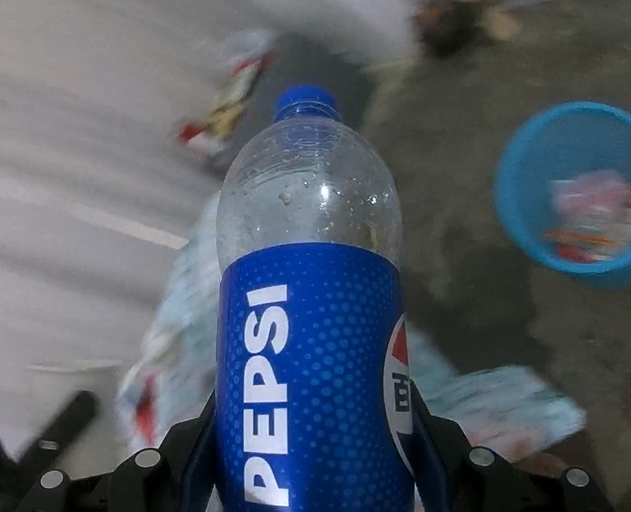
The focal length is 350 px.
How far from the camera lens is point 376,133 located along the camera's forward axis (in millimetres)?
1129

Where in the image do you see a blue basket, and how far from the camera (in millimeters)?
(585,190), 359 millimeters

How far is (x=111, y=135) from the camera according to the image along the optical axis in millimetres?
1050

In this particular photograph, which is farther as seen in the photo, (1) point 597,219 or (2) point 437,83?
(2) point 437,83

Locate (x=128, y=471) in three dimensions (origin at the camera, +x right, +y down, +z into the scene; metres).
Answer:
(-0.043, 0.047, 0.059)

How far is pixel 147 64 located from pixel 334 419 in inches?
57.20

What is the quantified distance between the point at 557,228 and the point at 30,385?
184.6cm

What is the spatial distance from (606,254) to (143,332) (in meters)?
1.50

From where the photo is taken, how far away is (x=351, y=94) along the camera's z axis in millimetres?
1154

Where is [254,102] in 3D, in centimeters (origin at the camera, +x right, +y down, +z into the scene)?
(-18.4, -48.5, 100.3)

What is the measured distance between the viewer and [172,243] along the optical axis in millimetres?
1254

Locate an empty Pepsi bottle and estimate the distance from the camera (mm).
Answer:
(309, 350), 79 mm

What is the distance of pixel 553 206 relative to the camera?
0.41m

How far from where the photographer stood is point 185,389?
0.36m

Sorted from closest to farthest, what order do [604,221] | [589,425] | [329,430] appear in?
1. [329,430]
2. [604,221]
3. [589,425]

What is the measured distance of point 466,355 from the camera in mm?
613

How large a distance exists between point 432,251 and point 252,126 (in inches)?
25.70

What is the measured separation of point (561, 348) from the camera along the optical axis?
46.1 centimetres

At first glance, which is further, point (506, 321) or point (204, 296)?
point (506, 321)
